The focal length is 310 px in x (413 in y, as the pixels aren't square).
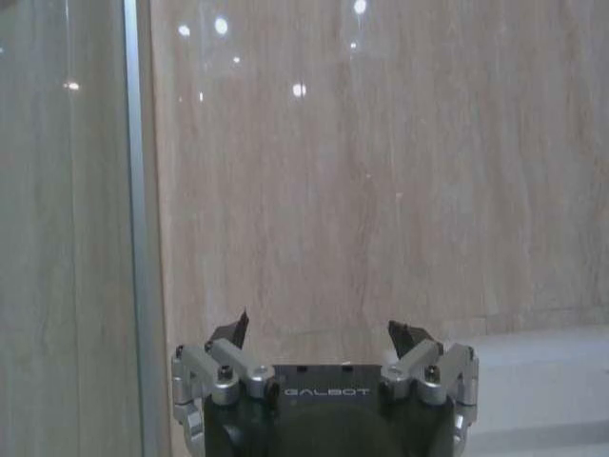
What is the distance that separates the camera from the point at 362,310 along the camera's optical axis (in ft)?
1.570

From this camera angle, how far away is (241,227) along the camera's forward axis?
49.7 centimetres

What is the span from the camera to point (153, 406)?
464 millimetres

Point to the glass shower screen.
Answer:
[138,218]

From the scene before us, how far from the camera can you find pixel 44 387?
0.612 metres

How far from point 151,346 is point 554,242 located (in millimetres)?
660

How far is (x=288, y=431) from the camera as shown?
4.10 inches

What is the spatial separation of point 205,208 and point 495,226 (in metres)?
0.468

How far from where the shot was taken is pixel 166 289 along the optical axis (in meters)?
0.496

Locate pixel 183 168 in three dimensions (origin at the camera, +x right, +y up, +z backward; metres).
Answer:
(-0.208, 0.085, -0.513)

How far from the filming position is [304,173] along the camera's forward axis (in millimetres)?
499

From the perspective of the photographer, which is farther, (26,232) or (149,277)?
(26,232)

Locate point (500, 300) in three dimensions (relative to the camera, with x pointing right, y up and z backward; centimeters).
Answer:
(30.5, -7.7, -48.3)

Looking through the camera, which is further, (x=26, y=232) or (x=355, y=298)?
(x=26, y=232)

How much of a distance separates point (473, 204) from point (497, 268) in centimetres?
8.8

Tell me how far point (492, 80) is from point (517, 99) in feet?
0.146

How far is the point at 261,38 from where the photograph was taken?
0.525 metres
